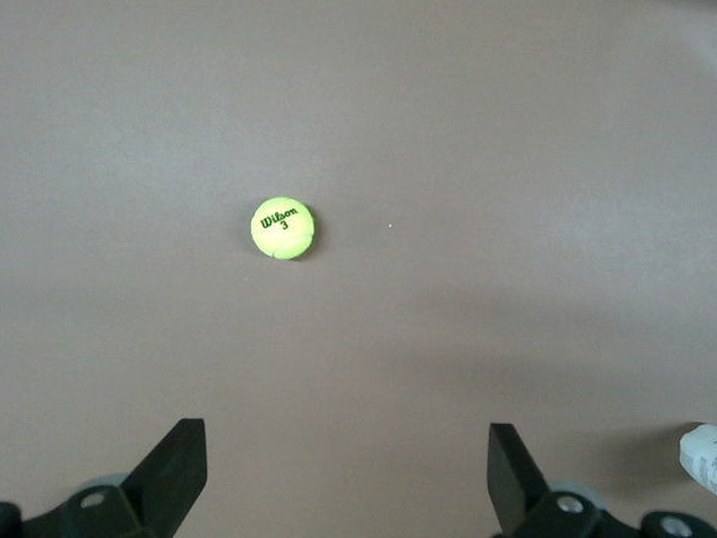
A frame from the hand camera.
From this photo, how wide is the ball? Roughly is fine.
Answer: 66 mm.
